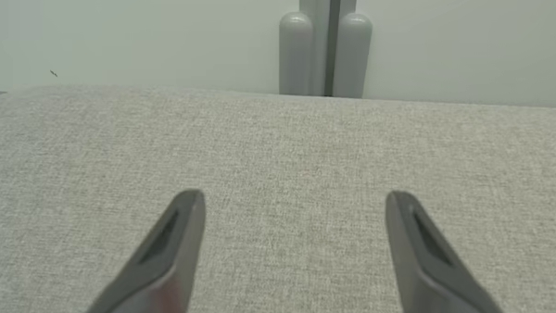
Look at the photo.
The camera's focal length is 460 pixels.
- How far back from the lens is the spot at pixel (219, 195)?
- 19.2 centimeters
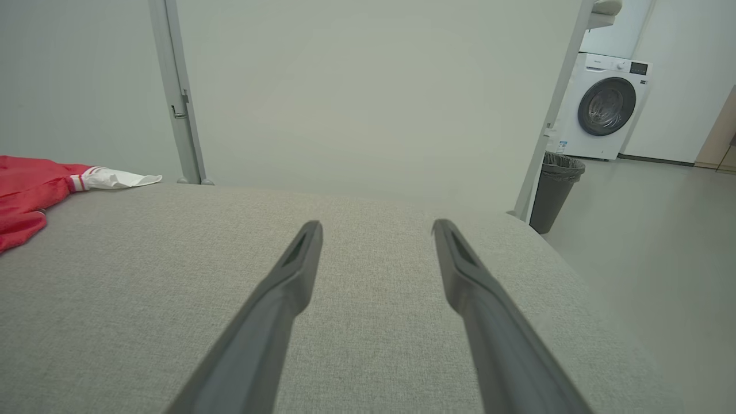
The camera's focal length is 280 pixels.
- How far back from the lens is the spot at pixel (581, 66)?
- 238.4 centimeters
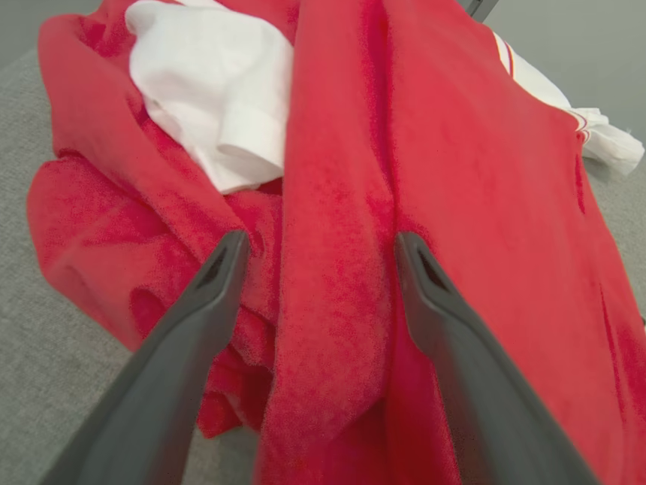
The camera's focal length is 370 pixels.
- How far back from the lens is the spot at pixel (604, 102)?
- 51.9 centimeters
